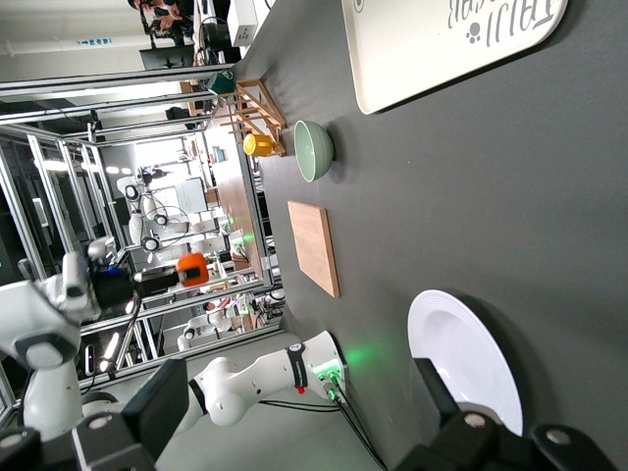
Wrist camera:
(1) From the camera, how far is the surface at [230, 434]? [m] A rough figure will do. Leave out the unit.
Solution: 1.14
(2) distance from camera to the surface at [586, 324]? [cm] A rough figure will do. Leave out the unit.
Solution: 34
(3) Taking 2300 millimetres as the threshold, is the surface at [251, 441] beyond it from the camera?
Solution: no
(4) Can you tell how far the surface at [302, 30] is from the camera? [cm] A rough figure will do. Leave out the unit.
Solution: 83
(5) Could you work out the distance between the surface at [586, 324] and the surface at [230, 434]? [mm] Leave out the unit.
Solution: 1074
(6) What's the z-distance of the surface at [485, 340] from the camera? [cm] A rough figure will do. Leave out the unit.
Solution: 43
